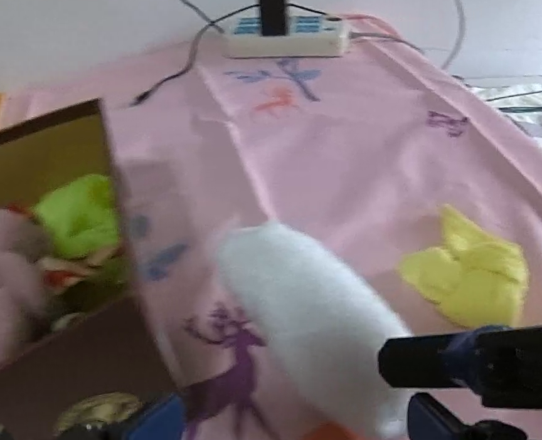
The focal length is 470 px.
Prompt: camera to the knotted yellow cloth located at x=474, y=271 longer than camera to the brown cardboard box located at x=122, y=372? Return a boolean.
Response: true

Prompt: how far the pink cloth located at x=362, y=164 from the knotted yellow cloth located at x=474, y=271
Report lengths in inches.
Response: They're about 6.8 inches apart.

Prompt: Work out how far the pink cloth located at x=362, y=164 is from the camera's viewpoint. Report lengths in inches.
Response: 16.6 inches.

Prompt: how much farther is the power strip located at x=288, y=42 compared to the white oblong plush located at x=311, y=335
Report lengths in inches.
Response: It's 14.5 inches farther away.

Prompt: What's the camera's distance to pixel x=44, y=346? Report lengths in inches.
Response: Around 6.4 inches.

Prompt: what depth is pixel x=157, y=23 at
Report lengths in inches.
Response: Maybe 25.4 inches.

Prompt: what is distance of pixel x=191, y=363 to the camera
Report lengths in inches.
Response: Around 11.0 inches.

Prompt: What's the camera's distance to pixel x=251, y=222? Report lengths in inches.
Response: 14.4 inches from the camera.

